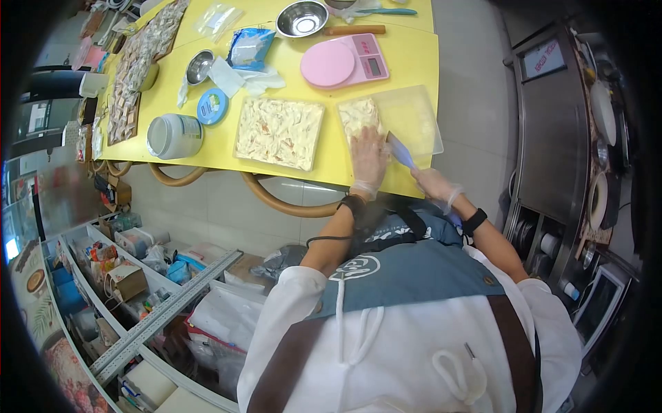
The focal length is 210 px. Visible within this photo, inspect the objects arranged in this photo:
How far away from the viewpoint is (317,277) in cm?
30.9

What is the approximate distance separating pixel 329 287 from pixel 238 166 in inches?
18.83

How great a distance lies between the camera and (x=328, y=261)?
366 mm

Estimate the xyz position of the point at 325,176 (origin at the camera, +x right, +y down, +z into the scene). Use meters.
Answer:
(-0.003, -0.076, 0.551)

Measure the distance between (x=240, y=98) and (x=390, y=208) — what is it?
508 mm

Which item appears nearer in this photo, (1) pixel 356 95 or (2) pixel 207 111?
(1) pixel 356 95

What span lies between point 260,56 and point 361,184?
0.463 m

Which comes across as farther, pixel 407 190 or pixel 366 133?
pixel 407 190

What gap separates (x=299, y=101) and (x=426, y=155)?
36.0 cm

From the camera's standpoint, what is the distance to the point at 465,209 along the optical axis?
0.332 m

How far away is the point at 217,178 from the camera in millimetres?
1553

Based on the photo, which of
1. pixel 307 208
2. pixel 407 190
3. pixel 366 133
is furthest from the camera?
pixel 307 208

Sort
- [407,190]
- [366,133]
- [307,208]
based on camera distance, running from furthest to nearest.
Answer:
[307,208] → [407,190] → [366,133]

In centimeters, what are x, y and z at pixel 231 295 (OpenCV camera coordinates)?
(-54.8, 51.4, 105.6)

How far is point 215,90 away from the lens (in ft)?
1.732

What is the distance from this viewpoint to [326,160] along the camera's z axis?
54.0 centimetres

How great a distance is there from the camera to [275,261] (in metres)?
1.287

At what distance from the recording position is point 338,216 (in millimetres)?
418

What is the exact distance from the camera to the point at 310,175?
21.83 inches

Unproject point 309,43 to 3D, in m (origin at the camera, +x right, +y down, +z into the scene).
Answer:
(-0.049, -0.463, 0.471)

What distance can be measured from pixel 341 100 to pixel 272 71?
0.221 meters

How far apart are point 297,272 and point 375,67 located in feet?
1.673
